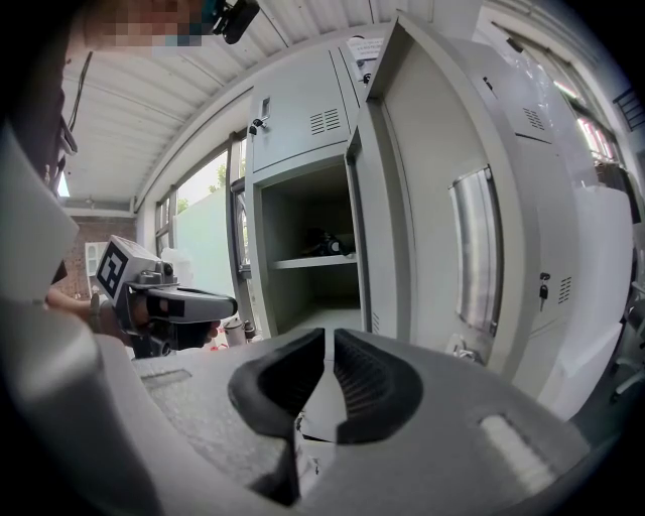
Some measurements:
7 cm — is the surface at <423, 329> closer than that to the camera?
no
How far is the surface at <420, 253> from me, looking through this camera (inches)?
5.0 in
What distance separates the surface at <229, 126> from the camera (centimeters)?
119.8 cm
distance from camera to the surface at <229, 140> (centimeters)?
128.9 cm
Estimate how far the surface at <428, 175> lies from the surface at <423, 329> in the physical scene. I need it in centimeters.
13.7 cm
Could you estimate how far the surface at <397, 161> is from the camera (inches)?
5.4 in
